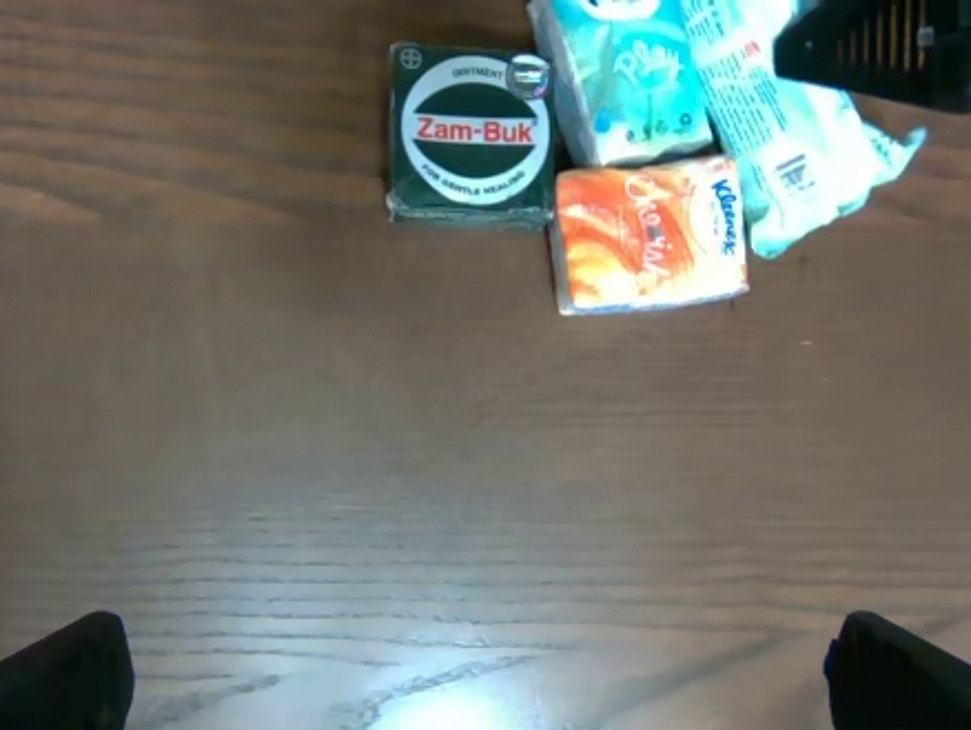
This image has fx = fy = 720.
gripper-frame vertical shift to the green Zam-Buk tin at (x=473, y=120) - 4.8 cm up.
